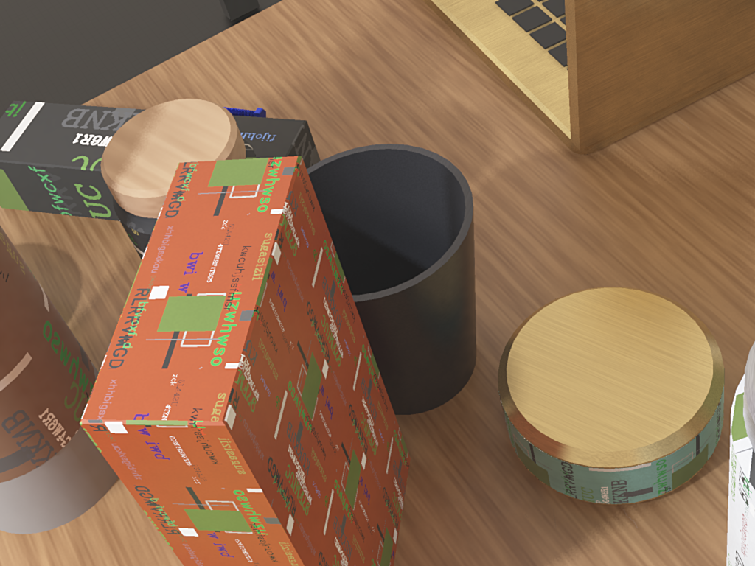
more distant of pixel x=636, y=230 / the box at x=250, y=382: Pixel x=636, y=230
lens-to-cup at x=394, y=242 distance: 19.0 inches
distance from camera to pixel x=327, y=320: 14.1 inches
depth of pixel x=155, y=107: 17.7 inches
the can at x=613, y=394 observed depth: 16.5 inches
viewer distance to pixel x=680, y=281: 19.3 inches
farther of pixel x=156, y=255 and pixel x=354, y=300: Pixel x=354, y=300
camera range to pixel x=745, y=151: 21.0 inches
